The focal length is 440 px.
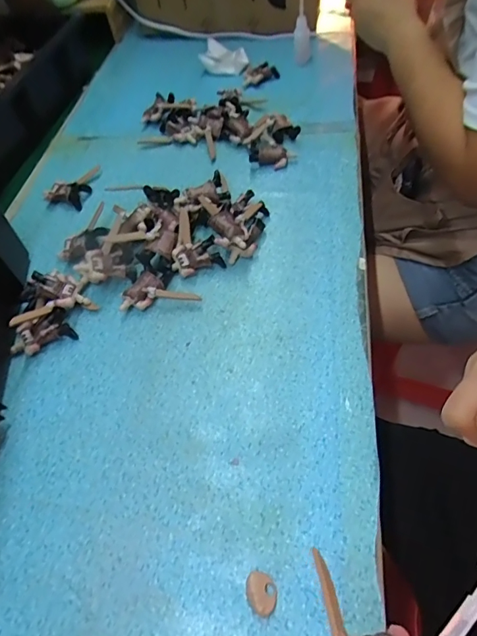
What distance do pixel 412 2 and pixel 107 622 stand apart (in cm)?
63.3

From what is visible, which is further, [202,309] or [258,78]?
[258,78]

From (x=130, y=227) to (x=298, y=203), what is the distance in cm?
19.4

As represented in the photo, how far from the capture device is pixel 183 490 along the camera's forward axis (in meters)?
0.34

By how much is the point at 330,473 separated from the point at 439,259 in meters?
0.45

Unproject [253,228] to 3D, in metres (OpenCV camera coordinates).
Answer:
(0.017, -0.096, 0.466)

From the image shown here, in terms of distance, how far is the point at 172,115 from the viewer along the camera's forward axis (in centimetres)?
60.0

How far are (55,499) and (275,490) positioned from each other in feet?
0.55

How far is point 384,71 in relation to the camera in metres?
0.67

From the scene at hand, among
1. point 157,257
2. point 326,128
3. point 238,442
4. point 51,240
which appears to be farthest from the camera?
point 326,128

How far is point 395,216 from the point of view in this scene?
709 millimetres

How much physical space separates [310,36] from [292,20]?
0.04 meters

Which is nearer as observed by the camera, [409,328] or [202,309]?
[202,309]

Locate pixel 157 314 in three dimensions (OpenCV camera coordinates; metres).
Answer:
(-0.080, -0.004, 0.435)

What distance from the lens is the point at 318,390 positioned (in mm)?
375

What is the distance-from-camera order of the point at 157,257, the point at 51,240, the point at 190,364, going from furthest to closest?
the point at 51,240
the point at 157,257
the point at 190,364

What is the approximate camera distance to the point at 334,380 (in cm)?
37.9

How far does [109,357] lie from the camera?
412 millimetres

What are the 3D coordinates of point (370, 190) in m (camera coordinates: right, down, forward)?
(0.234, -0.226, 0.765)

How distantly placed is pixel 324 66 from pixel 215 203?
35.6 cm

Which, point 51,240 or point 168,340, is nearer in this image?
point 168,340

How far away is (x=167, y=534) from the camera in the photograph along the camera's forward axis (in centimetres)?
32.1

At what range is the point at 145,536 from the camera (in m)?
0.32
